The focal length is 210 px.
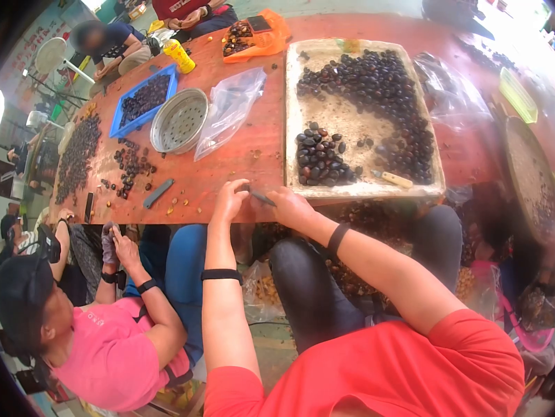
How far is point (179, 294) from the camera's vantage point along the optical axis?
0.505 metres

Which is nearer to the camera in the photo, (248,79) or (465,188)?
(248,79)

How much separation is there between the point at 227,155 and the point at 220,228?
0.251 metres

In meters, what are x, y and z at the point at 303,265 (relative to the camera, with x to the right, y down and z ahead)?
(0.050, 0.112, 0.409)

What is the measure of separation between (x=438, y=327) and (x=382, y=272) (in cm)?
14.2

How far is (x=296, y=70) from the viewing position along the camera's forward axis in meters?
0.601

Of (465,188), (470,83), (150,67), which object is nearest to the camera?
(470,83)

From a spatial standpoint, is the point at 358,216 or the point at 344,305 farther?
the point at 358,216

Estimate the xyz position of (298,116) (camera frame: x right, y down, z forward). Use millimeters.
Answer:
(59, -266, 575)

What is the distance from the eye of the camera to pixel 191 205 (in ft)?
1.960

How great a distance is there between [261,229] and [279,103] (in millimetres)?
540

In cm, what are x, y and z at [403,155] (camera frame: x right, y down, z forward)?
(33.6, -14.4, 48.8)

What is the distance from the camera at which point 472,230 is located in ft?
2.426

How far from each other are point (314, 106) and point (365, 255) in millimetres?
457

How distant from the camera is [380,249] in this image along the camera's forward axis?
32.4 cm

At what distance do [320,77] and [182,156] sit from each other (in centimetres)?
51.1

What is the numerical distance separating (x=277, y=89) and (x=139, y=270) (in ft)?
2.278

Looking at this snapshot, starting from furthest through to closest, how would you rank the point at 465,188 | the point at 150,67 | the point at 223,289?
the point at 150,67 > the point at 465,188 > the point at 223,289

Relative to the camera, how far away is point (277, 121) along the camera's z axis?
58.4 centimetres

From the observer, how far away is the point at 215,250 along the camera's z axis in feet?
1.425

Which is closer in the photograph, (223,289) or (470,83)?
(223,289)

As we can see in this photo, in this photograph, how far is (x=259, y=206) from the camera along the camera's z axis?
1.835 ft

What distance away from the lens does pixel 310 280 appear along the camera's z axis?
399 millimetres
